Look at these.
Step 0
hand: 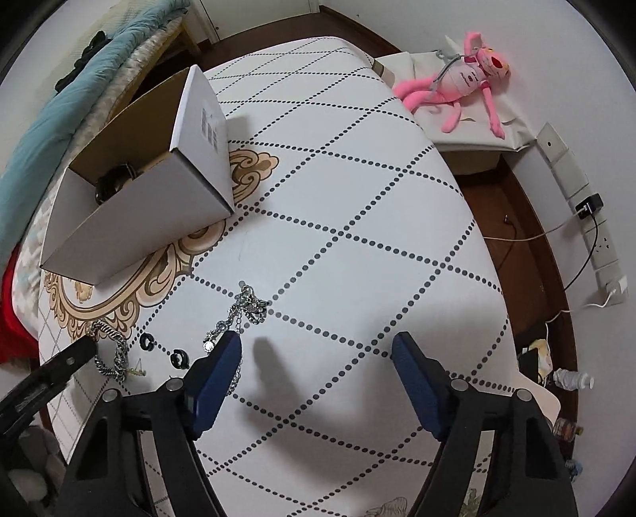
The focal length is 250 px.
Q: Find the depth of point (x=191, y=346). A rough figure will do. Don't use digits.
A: Fourteen centimetres.
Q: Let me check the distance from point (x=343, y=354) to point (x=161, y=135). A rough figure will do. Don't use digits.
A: Twenty-four centimetres.
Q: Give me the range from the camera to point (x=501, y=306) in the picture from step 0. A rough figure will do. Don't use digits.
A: Twelve centimetres.
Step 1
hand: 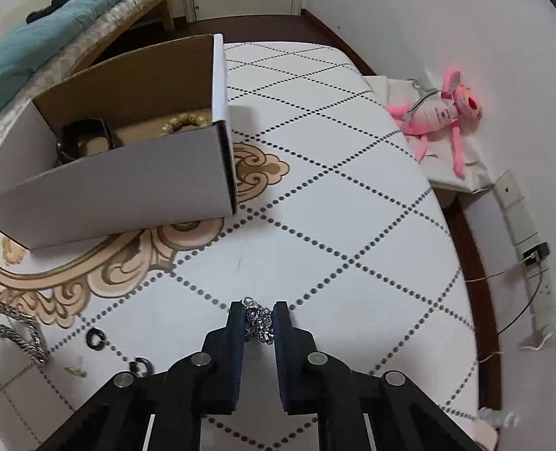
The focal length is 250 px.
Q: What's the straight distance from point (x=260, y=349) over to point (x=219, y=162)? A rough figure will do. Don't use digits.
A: Nine centimetres.
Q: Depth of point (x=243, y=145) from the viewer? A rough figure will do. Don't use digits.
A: Eighteen centimetres.
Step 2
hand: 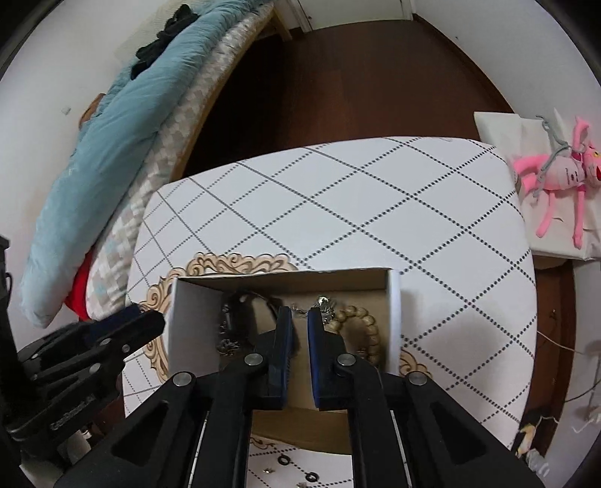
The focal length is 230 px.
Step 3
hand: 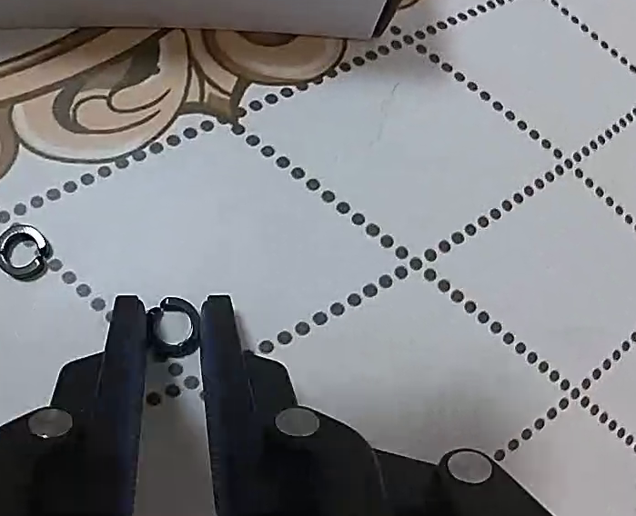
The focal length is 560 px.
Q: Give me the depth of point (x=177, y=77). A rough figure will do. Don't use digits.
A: Fourteen centimetres.
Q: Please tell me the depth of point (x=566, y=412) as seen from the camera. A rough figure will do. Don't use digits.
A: Fourteen centimetres.
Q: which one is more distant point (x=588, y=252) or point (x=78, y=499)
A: Point (x=588, y=252).
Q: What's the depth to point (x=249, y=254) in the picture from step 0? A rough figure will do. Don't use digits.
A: Fifteen centimetres.
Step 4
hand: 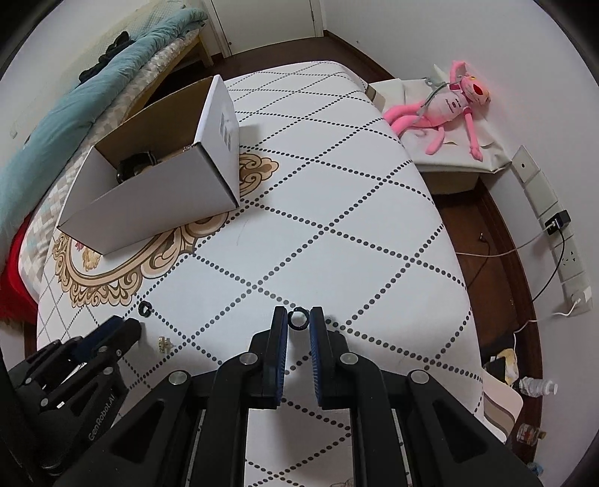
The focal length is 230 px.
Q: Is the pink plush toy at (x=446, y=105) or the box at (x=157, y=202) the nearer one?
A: The box.
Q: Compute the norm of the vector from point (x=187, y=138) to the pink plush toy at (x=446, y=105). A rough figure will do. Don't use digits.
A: Sixty-four centimetres.
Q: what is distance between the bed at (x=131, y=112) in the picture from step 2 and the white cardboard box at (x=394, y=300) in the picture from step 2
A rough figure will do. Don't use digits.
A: Fifty-seven centimetres.
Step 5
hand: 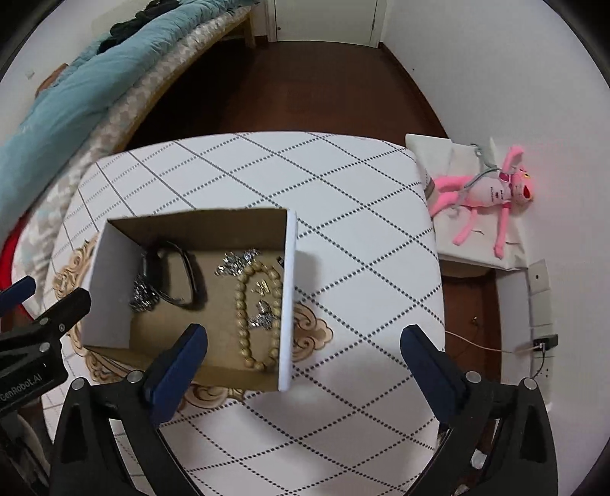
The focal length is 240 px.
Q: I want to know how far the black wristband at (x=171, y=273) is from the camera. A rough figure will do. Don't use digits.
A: Twenty-one centimetres.
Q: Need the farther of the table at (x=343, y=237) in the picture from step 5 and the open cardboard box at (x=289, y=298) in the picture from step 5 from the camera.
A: The table.
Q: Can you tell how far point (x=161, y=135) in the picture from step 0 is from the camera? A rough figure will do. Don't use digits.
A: Seventeen centimetres.
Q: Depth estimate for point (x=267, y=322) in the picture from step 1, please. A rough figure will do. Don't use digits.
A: Twelve centimetres.
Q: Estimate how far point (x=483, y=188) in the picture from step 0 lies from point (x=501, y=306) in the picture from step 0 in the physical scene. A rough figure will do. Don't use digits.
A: Sixty-five centimetres.
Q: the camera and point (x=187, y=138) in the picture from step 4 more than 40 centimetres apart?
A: No.
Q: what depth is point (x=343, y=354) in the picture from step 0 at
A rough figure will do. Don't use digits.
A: Twelve centimetres.
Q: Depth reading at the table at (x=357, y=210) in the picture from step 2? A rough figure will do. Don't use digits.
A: Twenty-two centimetres.
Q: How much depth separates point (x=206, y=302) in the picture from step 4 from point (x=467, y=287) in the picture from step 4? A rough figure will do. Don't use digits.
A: Thirty-six centimetres.
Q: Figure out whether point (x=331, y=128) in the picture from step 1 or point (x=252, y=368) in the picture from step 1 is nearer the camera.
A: Point (x=252, y=368) in the picture from step 1.
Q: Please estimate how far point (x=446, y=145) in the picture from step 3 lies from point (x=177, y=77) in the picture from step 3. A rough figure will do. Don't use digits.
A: Eight centimetres.
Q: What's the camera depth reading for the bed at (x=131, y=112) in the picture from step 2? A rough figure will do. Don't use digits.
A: Thirty-three centimetres.
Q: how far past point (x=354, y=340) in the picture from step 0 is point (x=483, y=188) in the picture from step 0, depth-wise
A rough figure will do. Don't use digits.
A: Forty-five centimetres.
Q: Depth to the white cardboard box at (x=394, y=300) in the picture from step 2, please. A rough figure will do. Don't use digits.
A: Twelve centimetres.
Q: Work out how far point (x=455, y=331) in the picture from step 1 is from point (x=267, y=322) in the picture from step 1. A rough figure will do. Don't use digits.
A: Twelve centimetres.
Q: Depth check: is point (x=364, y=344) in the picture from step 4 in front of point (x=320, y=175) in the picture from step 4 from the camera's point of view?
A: Yes.
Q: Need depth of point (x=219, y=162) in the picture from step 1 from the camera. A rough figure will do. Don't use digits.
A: Eleven centimetres.
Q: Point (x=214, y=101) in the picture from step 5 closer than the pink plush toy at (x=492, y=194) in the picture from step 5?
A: No.
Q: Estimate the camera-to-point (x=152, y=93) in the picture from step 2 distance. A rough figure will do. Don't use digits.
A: Thirty-six centimetres.
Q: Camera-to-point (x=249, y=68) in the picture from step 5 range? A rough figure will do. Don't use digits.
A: One hundred eleven centimetres.
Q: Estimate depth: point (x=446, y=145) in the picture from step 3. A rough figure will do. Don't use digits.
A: Fifteen centimetres.
